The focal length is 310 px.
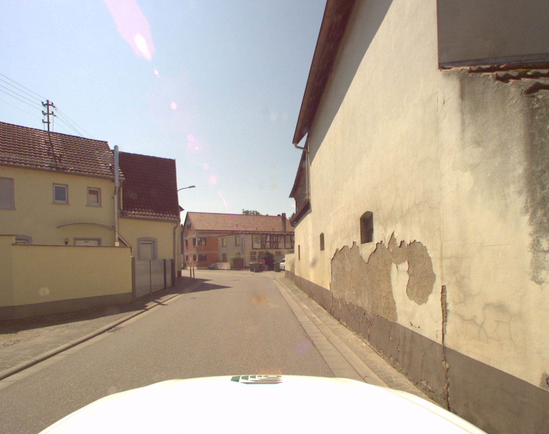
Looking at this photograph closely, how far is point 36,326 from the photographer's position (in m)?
7.17

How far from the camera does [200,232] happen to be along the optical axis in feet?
179

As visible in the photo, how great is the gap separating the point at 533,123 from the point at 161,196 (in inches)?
754

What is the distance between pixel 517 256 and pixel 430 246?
98 centimetres

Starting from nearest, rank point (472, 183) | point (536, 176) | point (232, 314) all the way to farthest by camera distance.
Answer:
point (536, 176) < point (472, 183) < point (232, 314)

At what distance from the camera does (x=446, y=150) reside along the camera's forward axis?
2.96 meters

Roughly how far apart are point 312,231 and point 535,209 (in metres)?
8.40

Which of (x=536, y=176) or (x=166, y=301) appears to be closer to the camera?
(x=536, y=176)

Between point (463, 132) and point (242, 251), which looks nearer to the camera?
point (463, 132)

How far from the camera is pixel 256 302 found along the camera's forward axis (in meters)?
10.3

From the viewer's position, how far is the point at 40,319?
798 cm

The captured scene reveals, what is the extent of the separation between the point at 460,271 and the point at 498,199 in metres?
0.67

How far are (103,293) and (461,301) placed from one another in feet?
35.2

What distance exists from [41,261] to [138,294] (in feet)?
13.8

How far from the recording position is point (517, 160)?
2226 millimetres

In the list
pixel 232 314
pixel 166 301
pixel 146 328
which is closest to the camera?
pixel 146 328

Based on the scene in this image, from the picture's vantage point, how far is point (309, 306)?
917cm

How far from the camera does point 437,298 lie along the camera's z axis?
3.00 m

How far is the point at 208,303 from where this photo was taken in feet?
33.8

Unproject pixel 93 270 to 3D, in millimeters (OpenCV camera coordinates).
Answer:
(-6056, 1771, 9773)

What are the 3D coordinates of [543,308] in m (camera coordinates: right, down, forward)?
(1.62, 0.56, 1.96)

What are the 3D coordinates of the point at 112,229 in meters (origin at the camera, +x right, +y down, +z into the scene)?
(-8.56, 0.69, 15.74)

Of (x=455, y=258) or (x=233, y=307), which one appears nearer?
(x=455, y=258)
